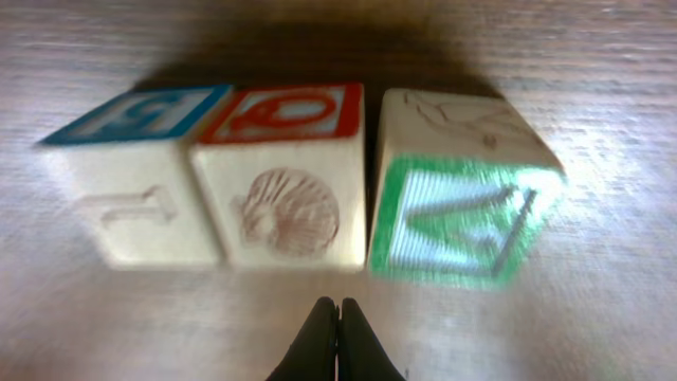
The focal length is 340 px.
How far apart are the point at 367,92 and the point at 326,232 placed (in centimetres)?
3.7

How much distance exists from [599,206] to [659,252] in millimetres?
28

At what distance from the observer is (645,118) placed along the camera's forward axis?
0.263 ft

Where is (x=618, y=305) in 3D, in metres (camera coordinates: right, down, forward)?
(0.097, 0.040, 0.117)

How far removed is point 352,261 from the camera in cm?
6.8

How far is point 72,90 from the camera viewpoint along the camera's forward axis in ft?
0.291

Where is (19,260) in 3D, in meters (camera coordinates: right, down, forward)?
(-0.122, 0.028, 0.132)

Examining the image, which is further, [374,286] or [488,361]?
[488,361]

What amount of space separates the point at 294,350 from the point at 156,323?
11.4cm

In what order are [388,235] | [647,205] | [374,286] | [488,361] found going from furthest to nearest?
[488,361] → [374,286] → [647,205] → [388,235]

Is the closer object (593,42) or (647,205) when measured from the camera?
(593,42)

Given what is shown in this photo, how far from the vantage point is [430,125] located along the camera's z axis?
64 millimetres

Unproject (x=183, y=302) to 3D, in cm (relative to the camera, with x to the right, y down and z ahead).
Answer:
(-6.1, 4.6, 13.8)

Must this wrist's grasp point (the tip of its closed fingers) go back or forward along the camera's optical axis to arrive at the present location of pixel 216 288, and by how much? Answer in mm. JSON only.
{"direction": "forward", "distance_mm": 36}

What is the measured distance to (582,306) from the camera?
0.390 ft

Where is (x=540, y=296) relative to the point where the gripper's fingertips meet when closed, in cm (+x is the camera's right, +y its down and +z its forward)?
(7.1, 0.2, 2.3)

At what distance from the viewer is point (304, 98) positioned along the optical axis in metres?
0.070

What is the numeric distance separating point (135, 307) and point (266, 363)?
6.3cm

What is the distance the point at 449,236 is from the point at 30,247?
149 mm

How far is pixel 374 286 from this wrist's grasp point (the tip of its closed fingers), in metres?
0.031

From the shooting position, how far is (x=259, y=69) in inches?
3.21

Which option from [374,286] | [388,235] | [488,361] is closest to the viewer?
[388,235]

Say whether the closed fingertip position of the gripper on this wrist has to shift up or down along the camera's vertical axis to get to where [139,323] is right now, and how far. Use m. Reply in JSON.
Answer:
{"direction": "down", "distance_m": 0.024}

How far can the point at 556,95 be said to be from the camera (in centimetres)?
7.9

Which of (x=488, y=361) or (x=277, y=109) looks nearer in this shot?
(x=277, y=109)

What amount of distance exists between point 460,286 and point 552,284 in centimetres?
3.0

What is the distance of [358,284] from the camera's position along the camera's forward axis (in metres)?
0.122
